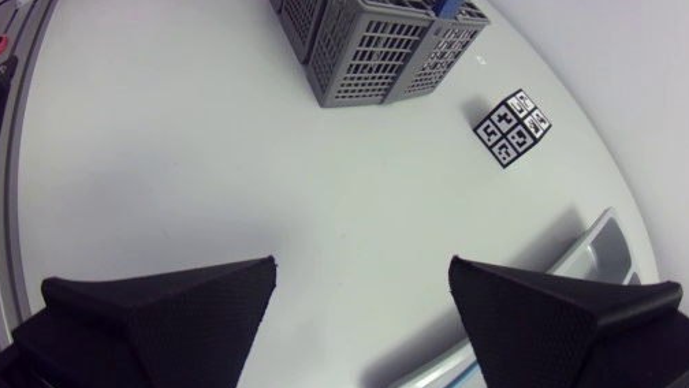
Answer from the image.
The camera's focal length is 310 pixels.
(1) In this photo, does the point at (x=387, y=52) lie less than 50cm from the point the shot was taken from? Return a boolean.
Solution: True
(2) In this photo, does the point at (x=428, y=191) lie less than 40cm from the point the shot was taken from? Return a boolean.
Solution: True
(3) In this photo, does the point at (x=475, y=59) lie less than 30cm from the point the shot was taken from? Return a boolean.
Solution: False
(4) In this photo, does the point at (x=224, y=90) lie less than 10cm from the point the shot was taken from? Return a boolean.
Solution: False
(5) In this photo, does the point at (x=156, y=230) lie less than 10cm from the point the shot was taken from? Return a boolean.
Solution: False
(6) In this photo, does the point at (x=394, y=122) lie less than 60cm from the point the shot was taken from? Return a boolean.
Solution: True
